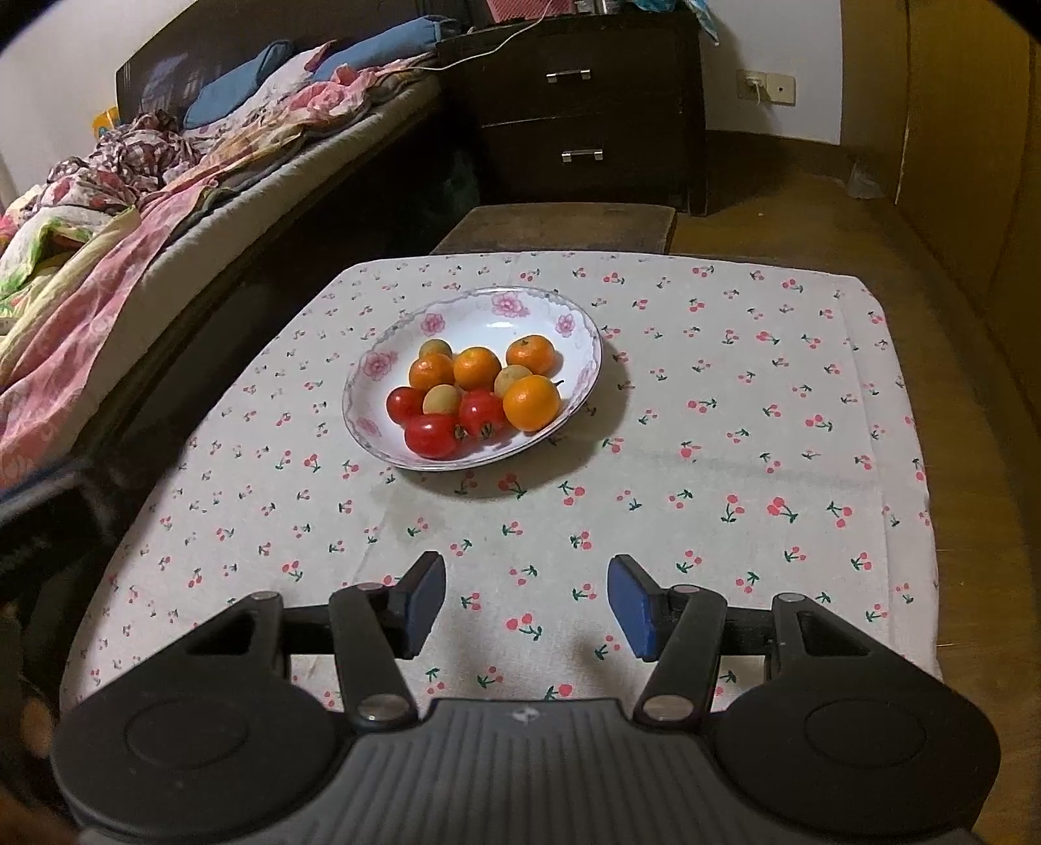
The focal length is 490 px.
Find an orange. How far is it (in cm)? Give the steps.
Pixel: (533, 400)
Edge pixels: (510, 423), (552, 382)
Span in pixels = √((552 - 510)² + (423 - 382)²) = 59 px
Actual span ≈ 3.5 cm
Distance = focal length × actual span / span in pixels = 490 × 3.5 / 59 = 29.1 cm
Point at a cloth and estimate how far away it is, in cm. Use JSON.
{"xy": [742, 444], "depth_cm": 27.9}
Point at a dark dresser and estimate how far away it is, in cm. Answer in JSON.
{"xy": [591, 106], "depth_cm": 84.2}
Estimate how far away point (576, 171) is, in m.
0.980
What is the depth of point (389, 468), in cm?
32.6
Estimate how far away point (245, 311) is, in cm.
48.9
